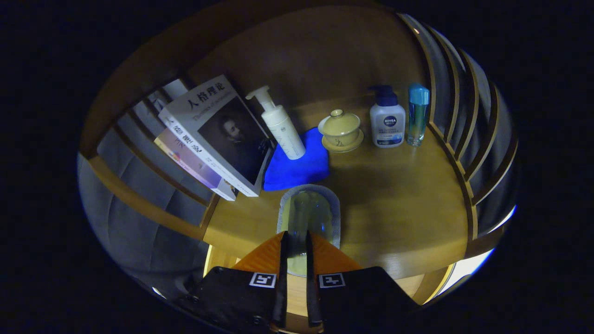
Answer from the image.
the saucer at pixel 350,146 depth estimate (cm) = 27.7
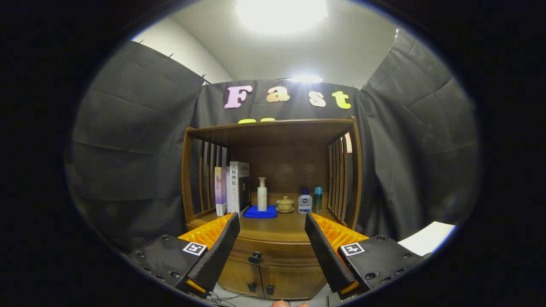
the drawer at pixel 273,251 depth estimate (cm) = 32.3
